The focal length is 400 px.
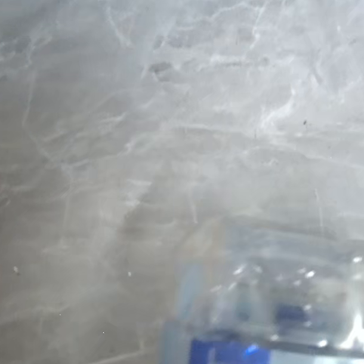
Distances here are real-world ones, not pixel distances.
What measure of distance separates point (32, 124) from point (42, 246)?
0.134ft

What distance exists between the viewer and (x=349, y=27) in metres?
0.134

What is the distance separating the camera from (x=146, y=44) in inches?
5.96

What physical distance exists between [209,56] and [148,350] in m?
0.097

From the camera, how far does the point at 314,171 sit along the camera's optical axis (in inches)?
5.15

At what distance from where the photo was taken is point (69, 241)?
14.9 cm

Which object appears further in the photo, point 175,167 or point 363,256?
point 175,167

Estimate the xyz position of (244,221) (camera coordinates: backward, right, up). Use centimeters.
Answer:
(-13.4, 2.2, -1.3)

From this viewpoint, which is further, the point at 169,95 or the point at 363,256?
the point at 169,95

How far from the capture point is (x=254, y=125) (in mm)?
138

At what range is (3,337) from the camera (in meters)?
0.150

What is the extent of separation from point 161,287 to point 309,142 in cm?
6.8

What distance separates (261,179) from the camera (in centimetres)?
13.5

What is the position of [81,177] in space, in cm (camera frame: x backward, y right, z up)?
(-15.1, -3.3, 0.0)

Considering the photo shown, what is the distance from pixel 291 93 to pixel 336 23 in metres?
0.027

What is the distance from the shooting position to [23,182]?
0.156 m

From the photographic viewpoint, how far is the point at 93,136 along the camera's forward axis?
15.2 centimetres

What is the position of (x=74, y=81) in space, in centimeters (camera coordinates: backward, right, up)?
(-15.6, -3.5, 3.2)

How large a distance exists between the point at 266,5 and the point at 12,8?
0.091 metres

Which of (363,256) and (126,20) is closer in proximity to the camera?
(363,256)

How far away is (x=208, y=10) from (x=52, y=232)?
9.1 centimetres
